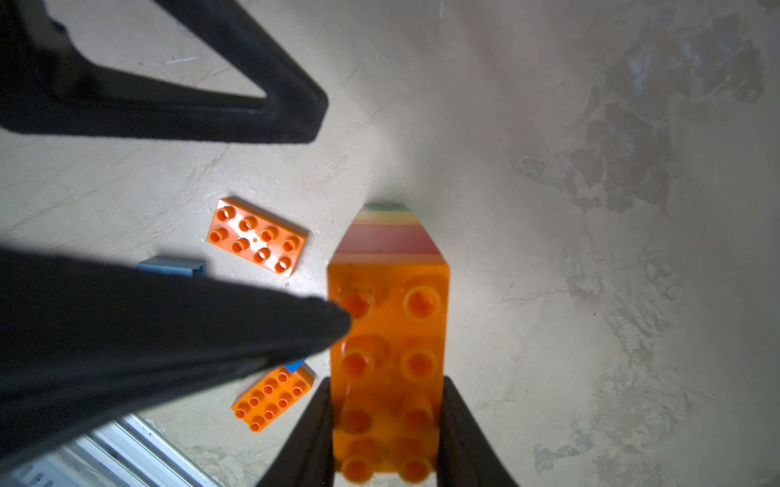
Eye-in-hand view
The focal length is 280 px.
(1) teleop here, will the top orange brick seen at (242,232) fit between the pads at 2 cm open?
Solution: No.
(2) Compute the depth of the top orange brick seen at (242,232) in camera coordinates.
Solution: The range from the camera to the top orange brick seen at (242,232) is 19 cm.
